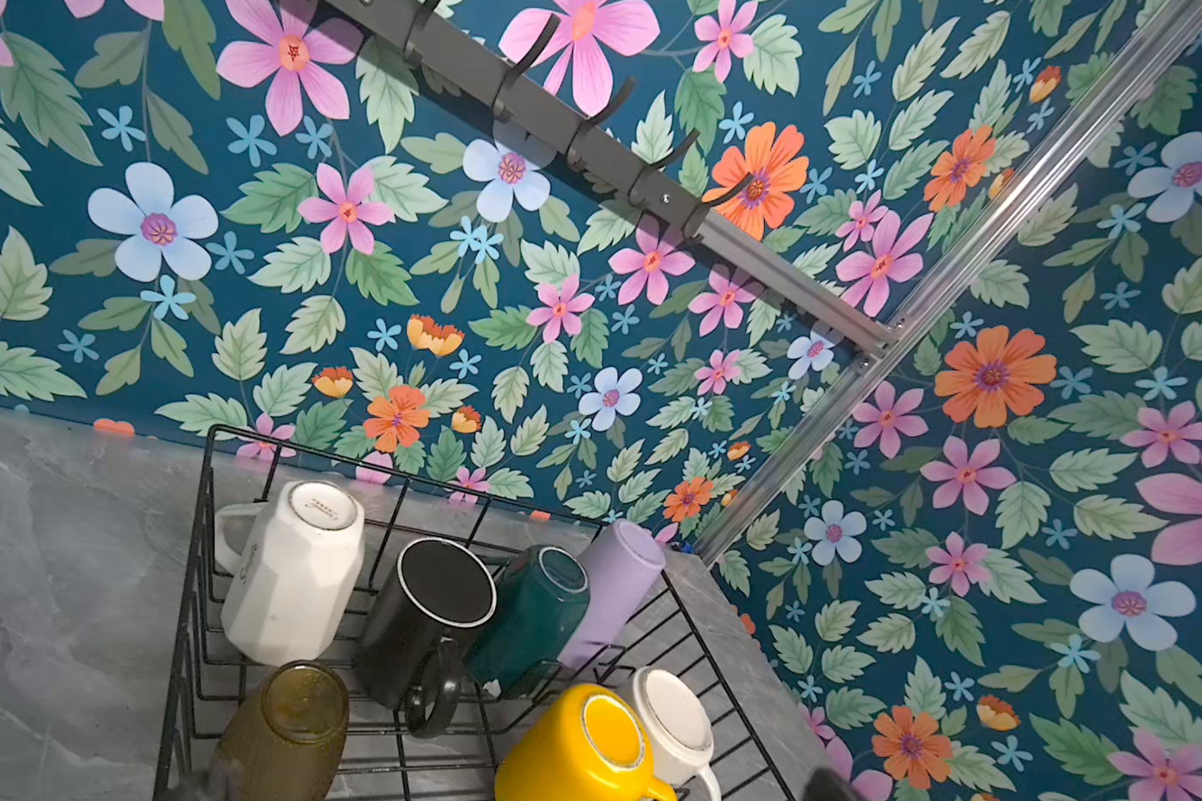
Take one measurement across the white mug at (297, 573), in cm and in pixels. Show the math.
True size ~ 8.6 cm
Endpoints: (233, 573), (358, 573)
Apparent size = 358 - 233 = 125 px
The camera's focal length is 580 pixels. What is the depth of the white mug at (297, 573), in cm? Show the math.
Distance from the camera = focal length * true size / apparent size = 580 * 8.6 / 125 = 39.9 cm
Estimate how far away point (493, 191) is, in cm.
53.6
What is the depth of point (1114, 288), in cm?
63.8
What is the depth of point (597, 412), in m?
0.749
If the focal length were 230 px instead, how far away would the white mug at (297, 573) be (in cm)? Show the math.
Distance from the camera = focal length * true size / apparent size = 230 * 8.6 / 125 = 15.8 cm
